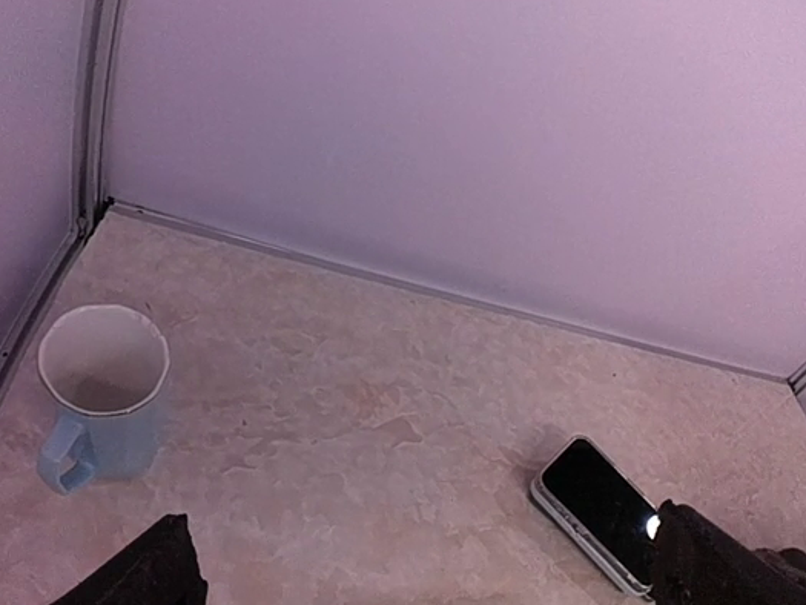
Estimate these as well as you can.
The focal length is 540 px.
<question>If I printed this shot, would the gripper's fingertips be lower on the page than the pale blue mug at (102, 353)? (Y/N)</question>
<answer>Y</answer>
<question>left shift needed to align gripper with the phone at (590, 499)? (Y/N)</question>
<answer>N</answer>
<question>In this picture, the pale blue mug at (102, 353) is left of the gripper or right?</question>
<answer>left</answer>
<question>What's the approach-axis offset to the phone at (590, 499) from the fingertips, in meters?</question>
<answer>0.241</answer>
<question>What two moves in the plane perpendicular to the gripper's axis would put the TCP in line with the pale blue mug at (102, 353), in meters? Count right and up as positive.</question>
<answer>(-0.212, -0.097)</answer>
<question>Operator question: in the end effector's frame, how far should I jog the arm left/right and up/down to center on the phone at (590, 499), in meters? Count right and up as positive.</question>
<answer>(0.150, -0.276)</answer>
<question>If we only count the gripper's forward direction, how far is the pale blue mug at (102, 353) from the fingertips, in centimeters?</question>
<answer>20.2</answer>
